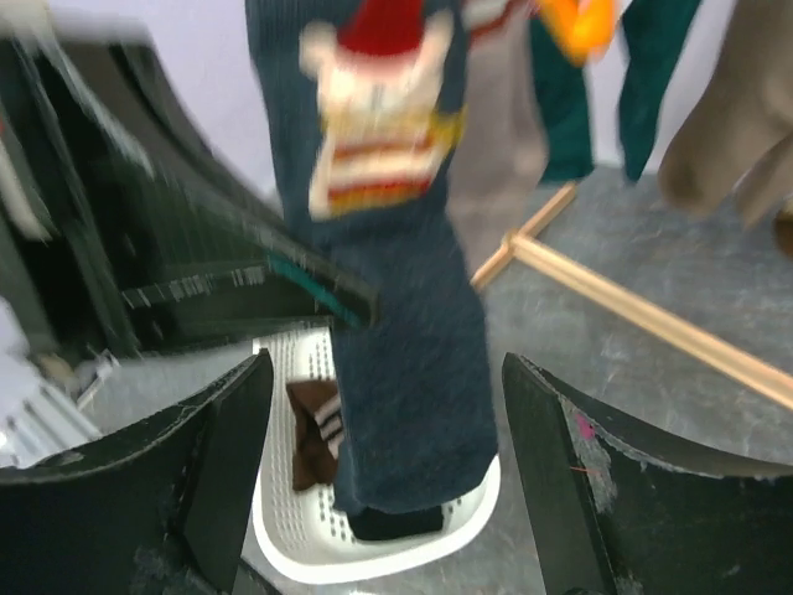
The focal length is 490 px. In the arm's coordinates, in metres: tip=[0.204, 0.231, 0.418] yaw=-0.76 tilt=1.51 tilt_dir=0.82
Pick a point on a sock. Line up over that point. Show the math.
Sock: at (373, 526)
Spot straight below the gripper: (499, 565)
Gap right in the picture ≈ -0.117 m
Gap up in the picture ≈ 0.038 m
Picture right, in the arm's axes = (cos(yaw), sin(yaw)) = (cos(-0.76), sin(-0.76)) = (0.725, -0.689)
Picture up, in the arm's axes = (-sin(yaw), cos(yaw)) = (0.689, 0.725)
Move = gap right * picture right + gap up * picture up = -0.117 * (0.725, -0.689) + 0.038 * (0.689, 0.725) = (-0.059, 0.108) m
Target = tip + move = (0.204, 0.231) + (-0.059, 0.108) = (0.145, 0.339) m
Distance to move = sqrt((-0.059)^2 + 0.108^2) = 0.123 m
Already lined up (within 0.02 m)? 0.123 >= 0.02, so no
